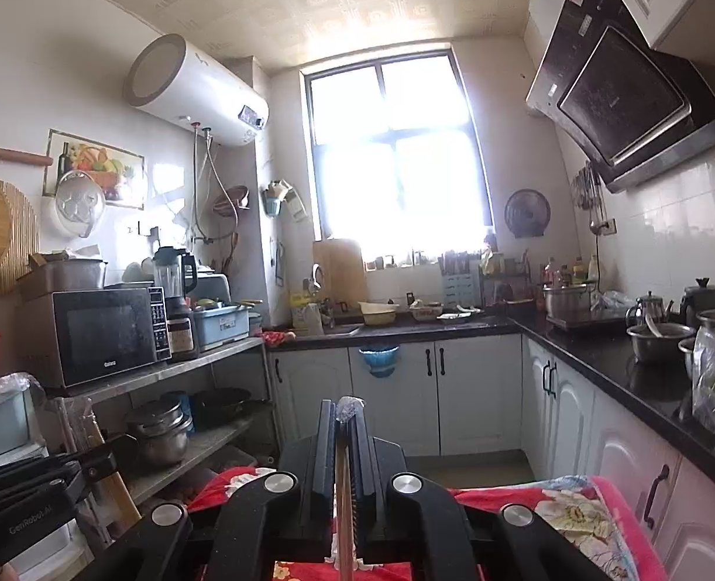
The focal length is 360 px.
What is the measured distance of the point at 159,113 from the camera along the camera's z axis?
1431mm

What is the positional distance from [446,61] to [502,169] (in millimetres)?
988

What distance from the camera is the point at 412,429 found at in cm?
164.8

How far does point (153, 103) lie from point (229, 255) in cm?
100.7

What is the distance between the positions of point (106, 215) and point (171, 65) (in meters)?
0.74

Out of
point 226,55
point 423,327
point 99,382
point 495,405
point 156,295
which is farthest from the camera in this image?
point 226,55

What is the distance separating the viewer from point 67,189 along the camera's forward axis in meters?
1.03

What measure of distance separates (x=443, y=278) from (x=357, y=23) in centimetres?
179.8

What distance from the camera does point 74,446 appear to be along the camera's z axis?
649 mm

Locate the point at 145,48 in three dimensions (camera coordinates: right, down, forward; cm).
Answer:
(-102.9, -126.2, 126.8)

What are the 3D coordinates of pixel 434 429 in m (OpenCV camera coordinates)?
(0.380, 0.665, 1.626)

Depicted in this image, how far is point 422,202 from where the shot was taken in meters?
2.26

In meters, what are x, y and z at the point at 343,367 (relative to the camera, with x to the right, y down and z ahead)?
(-0.068, 0.369, 1.711)

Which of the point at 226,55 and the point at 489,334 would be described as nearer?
the point at 489,334

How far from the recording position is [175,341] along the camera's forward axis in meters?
1.20

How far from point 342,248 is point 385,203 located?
0.41m

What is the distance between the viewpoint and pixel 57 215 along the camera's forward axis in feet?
3.28

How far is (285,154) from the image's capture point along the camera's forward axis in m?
2.36

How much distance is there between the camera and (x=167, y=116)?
148.1 cm

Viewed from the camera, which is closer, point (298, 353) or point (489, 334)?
point (489, 334)

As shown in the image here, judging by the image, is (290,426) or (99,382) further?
(290,426)

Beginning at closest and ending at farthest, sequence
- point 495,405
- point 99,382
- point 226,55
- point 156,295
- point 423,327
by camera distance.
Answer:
point 99,382 < point 156,295 < point 495,405 < point 423,327 < point 226,55

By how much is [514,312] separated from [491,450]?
2.397 ft
